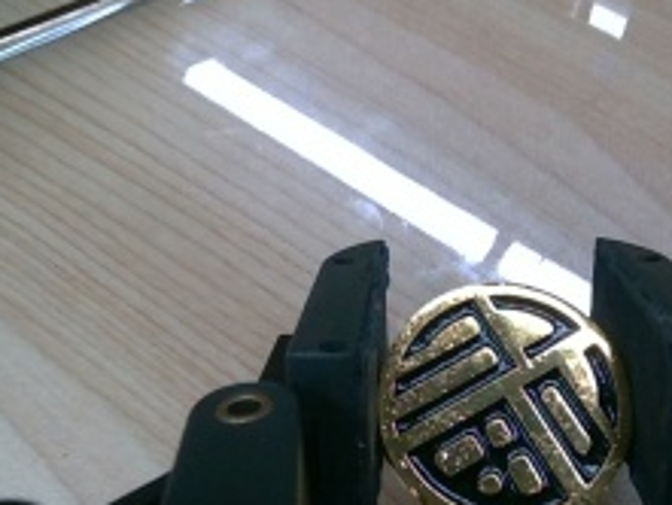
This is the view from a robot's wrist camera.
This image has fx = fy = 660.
Operator: Looking at this photo, what's the depth of the point at <570, 387> in m? Roughly is fine.
Robot: 0.07 m
Operator: Give the depth of the point at <637, 427> relative to the camera. Use m. Roughly is fine.
Robot: 0.07 m
Operator: I want the one farther from the camera, the point at <302, 104> or the point at <320, 415>.
Robot: The point at <302, 104>
Operator: Who's closer to the camera, the point at <554, 129> or the point at <171, 4>?
Robot: The point at <554, 129>
Operator: The point at <621, 217> is how far from the camera in m? Roughly is fine.
Robot: 0.12 m
Operator: How far from the point at <621, 217> is the point at <302, 104> in m? Roughly is fine.
Robot: 0.07 m
Operator: From the point at <171, 4>, how far is the point at <554, 129> in m? Roughly is fine.
Robot: 0.09 m
